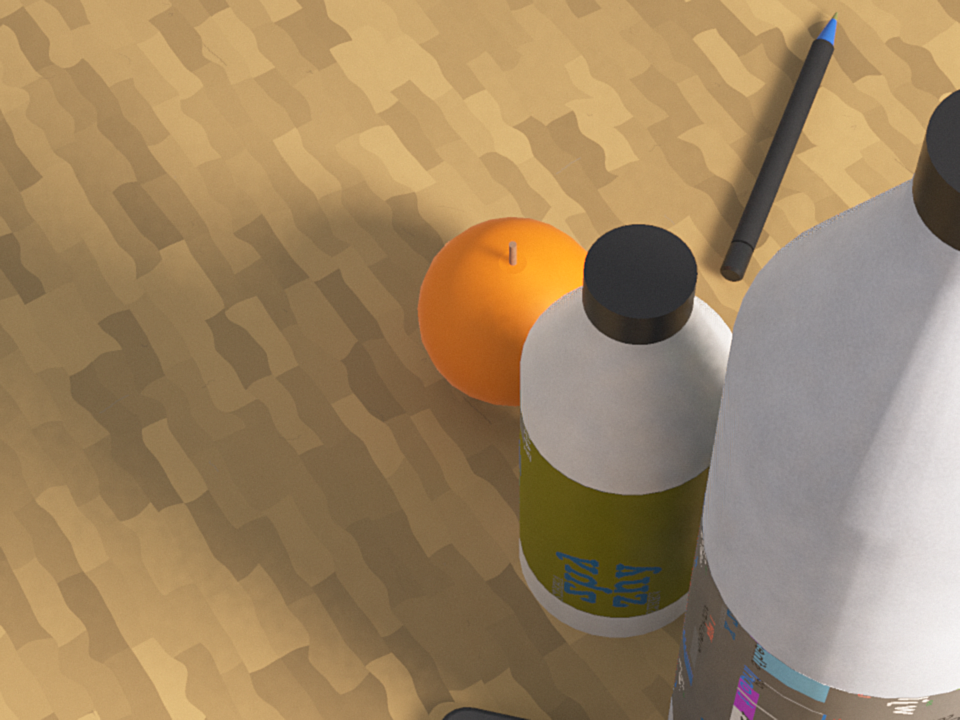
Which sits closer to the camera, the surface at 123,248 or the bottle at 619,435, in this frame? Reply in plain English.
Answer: Of the bottle at 619,435 and the surface at 123,248, the one nearer the lens is the bottle at 619,435.
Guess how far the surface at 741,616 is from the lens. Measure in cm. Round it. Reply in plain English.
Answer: The depth of the surface at 741,616 is 50 centimeters.
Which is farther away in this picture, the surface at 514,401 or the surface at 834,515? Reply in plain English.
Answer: Of the surface at 514,401 and the surface at 834,515, the more distant from the viewpoint is the surface at 514,401.
